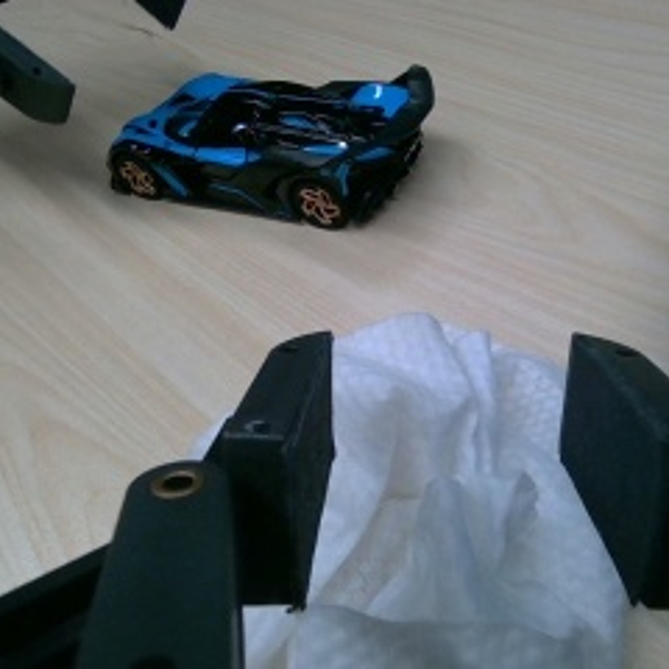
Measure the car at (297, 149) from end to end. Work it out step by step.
True size ≈ 13.4 cm
Edge pixels: (106, 157), (421, 144)
Size in the image = sqrt((421 - 106)^2 + (157 - 144)^2) = 315 px
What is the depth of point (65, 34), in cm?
42.6
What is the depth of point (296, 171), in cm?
21.9
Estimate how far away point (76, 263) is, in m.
0.241
